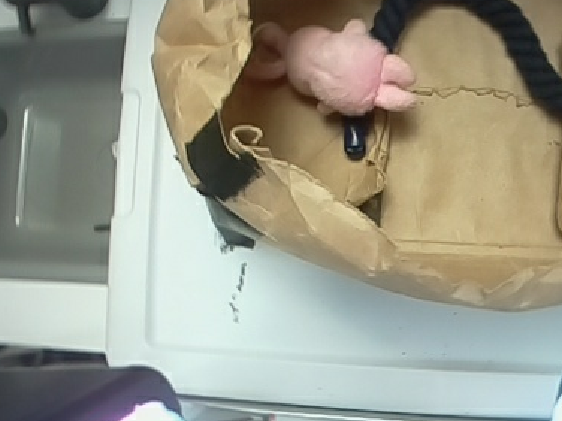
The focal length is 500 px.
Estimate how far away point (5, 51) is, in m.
0.370
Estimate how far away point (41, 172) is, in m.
0.403
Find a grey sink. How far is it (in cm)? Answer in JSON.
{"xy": [24, 188], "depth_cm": 40.3}
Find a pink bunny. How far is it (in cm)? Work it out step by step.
Pixel: (343, 67)
Edge pixels: (330, 30), (330, 112)
Apparent size = 112 - 30 = 82 px
True size ≈ 4.4 cm
Depth = focal length · true size / apparent size = 500 · 4.4 / 82 = 26.8 cm
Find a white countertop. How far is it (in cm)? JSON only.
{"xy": [347, 336], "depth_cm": 29.0}
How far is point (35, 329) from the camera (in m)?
0.338
